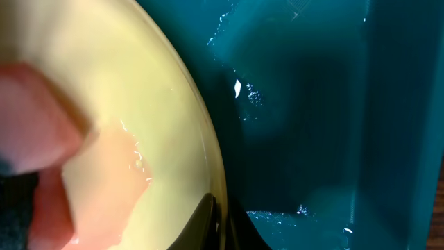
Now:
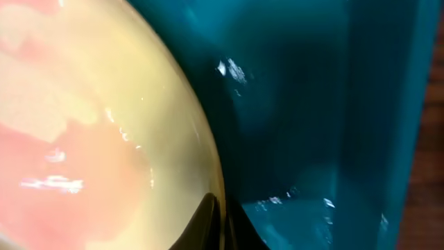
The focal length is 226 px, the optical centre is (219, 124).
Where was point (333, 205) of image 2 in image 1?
[351, 231]
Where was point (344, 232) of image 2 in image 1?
out of view
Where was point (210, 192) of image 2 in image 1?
on the gripper
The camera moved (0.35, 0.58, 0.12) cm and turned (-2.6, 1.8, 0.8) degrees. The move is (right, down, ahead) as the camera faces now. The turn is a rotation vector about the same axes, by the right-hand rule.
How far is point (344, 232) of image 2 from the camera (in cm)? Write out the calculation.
Match in image 1: out of view, so can't triangulate
Depth by eye: about 9.2 cm
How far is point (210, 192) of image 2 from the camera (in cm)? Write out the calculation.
Match in image 1: it moves with the camera, so can't triangulate
Depth by eye: about 9.5 cm
